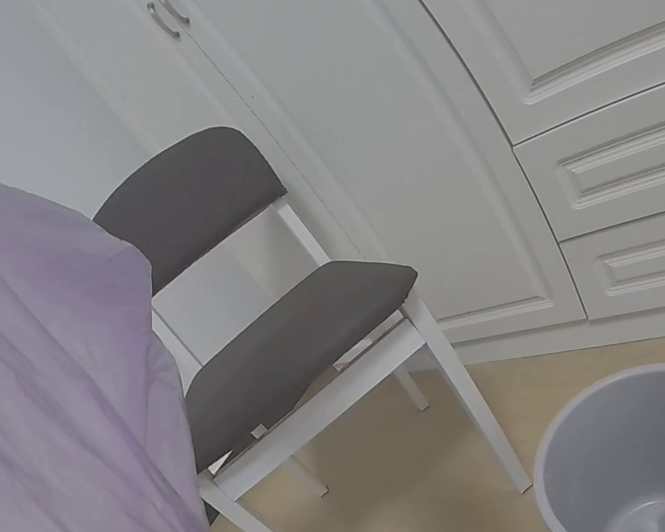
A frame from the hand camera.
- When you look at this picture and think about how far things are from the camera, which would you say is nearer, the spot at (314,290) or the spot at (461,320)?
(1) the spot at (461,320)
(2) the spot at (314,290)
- (2)
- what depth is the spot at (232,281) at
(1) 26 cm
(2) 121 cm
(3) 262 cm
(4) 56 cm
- (2)
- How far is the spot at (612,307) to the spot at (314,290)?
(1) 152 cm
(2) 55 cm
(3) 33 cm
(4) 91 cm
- (2)
